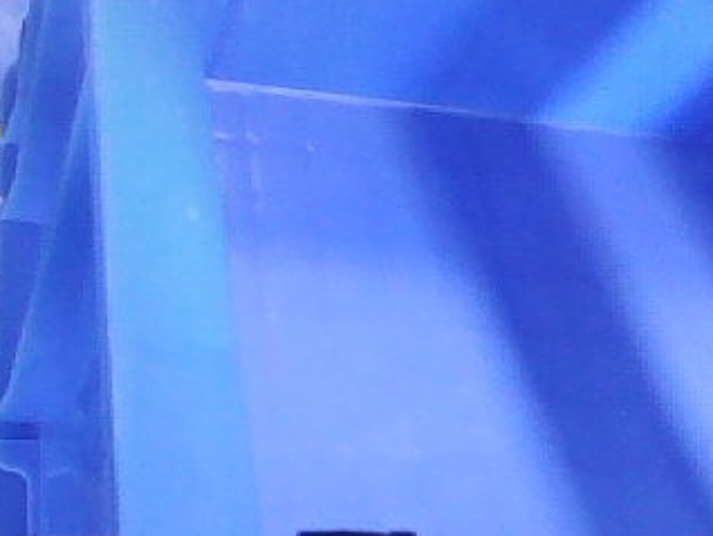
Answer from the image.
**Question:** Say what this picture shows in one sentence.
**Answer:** It shows a close view of the smooth inside of a blue plastic container, with light and shadow falling across it.

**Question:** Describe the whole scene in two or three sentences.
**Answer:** The view looks closely into what appears to be an empty blue plastic bin, with a lighter blue rim running down the left side. Broad dark shadows slant across the smooth surfaces on the right. Ribbed blue plastic shows at the far left, and a small dark shape pokes in at the bottom edge.

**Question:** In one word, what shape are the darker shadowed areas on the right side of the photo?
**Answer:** Stripes

**Question:** How much is the distance from the blue bin located at (176, 357) to the surface at (207, 178) (cm)? Round it.
**Answer:** 3

**Question:** Distance of the blue bin located at (176, 357) from the lens (cm)? Round it.
**Answer:** 13

